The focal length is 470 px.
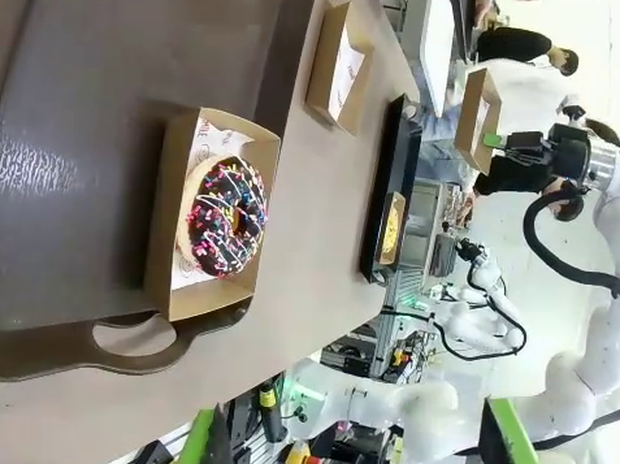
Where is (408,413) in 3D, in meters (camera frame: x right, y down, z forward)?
(0.222, 0.415, 1.002)

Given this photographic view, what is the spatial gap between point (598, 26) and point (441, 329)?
390.6 cm

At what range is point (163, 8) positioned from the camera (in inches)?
11.28

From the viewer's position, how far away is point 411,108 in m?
1.038

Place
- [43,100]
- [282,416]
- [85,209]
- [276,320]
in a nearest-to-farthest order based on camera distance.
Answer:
[43,100] < [85,209] < [276,320] < [282,416]

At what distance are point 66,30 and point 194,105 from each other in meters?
0.134

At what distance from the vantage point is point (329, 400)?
3.471 ft

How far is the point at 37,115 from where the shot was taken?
0.217m

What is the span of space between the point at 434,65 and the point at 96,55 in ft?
4.685

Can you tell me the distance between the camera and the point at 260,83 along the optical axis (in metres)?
0.428

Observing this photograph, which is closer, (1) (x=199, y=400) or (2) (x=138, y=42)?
(2) (x=138, y=42)

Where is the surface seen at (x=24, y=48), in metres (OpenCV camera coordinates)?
(-0.147, -0.095, 0.197)

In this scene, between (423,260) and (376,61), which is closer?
(376,61)

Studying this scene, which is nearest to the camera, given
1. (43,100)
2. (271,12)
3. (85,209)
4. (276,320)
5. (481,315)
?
(43,100)

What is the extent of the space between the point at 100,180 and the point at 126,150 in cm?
2.8

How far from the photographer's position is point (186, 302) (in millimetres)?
332

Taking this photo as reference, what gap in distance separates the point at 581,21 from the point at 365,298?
15.917 ft

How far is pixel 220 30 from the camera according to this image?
353 millimetres

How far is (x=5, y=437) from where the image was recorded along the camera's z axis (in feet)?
0.705

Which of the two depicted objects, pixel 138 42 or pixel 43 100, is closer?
pixel 43 100

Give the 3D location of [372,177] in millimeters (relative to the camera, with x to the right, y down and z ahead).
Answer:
(117, -104, 881)

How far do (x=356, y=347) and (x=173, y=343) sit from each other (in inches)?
97.48

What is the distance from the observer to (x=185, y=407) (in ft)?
1.308
